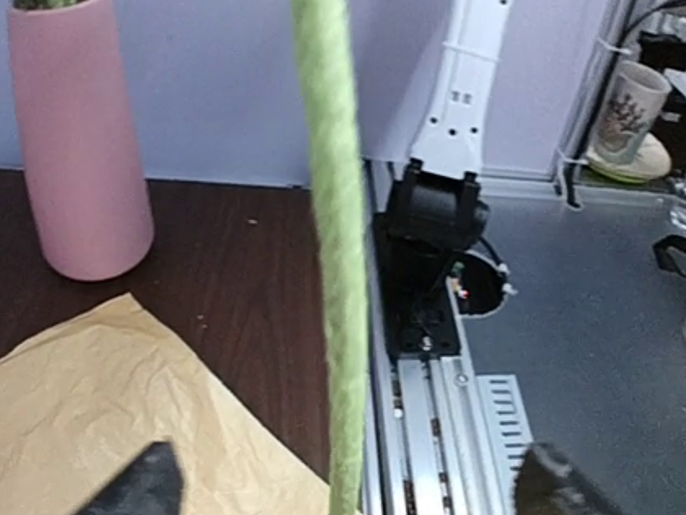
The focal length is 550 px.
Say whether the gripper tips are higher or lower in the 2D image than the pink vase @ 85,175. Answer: The gripper tips are lower in the 2D image.
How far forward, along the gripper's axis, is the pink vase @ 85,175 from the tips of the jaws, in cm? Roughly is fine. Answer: Around 33 cm forward.
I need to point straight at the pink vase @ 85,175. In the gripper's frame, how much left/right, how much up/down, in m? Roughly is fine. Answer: It's 0.22 m to the left and 0.08 m down.
